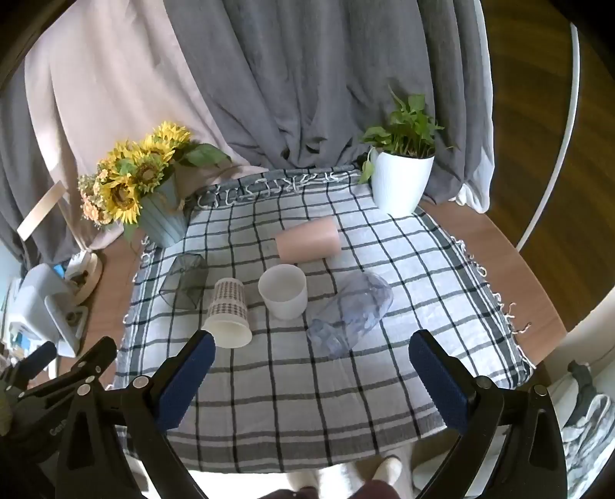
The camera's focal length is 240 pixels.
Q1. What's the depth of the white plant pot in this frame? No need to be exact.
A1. 441 mm

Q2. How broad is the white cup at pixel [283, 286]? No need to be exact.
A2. 67 mm

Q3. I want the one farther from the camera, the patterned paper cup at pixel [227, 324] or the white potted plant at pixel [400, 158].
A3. The white potted plant

